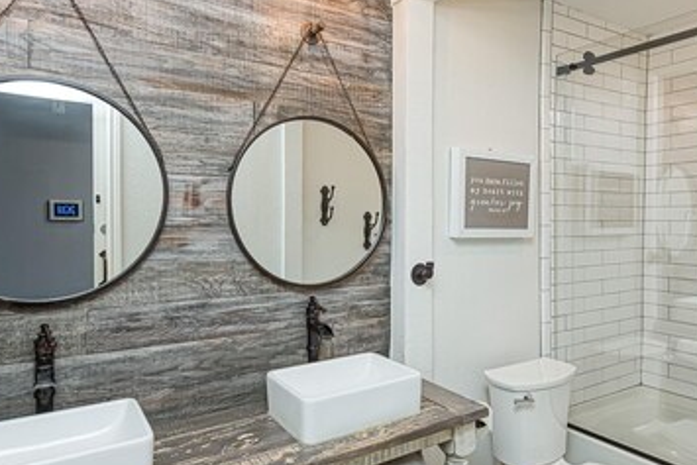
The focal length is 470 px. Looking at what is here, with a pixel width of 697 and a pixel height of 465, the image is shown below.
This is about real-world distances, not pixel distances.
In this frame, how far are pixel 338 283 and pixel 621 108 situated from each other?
5.93ft

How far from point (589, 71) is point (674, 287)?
1.18 meters

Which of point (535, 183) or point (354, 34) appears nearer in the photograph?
point (354, 34)

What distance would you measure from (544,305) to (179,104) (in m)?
1.81

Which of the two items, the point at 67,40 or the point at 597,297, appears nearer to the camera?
the point at 67,40

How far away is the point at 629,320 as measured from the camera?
2.45 meters

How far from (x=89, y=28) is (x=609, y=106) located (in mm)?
2308

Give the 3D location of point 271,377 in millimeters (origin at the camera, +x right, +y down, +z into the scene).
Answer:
(-214, 417, 1402)

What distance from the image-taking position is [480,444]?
203 cm

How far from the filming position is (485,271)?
6.75 feet

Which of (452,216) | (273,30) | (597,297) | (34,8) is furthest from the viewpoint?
(597,297)

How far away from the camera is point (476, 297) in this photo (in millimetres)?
2035

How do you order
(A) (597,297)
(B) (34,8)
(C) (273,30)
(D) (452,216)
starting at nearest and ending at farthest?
(B) (34,8)
(C) (273,30)
(D) (452,216)
(A) (597,297)

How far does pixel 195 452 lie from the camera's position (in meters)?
1.22

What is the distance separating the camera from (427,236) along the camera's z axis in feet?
6.11

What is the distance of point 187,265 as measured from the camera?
1476 millimetres

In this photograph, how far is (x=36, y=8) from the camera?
128cm

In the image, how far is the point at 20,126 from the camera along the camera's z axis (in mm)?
1278

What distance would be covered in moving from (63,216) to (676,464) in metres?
2.40

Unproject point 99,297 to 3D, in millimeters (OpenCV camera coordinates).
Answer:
(-679, 176, 1364)

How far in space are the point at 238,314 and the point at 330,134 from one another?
27.5 inches

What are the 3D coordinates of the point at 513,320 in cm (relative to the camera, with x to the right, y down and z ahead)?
(77, 40, 215)

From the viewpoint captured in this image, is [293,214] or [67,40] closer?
[67,40]
